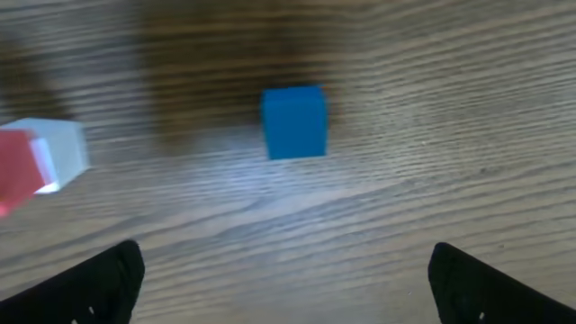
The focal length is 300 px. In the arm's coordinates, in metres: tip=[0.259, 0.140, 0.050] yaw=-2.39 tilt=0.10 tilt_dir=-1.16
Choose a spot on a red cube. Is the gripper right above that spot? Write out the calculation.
Red cube: pixel (16, 171)
Where the gripper would land: (285, 172)
Gap right in the picture ≈ -0.106 m
Gap up in the picture ≈ 0.018 m
Picture right, in the arm's axes = (cos(yaw), sin(yaw)) = (cos(-2.39), sin(-2.39)) = (-0.731, -0.683)
Picture up, in the arm's axes = (-sin(yaw), cos(yaw)) = (0.683, -0.731)
Move = gap right × picture right + gap up × picture up = -0.106 × (-0.731, -0.683) + 0.018 × (0.683, -0.731) = (0.090, 0.059) m
Target = tip + move = (0.259, 0.140) + (0.090, 0.059) = (0.349, 0.199) m
Length of the move = √(0.090² + 0.059²) = 0.108 m
Lined up (within 0.02 m)? 0.108 ≥ 0.02, so no
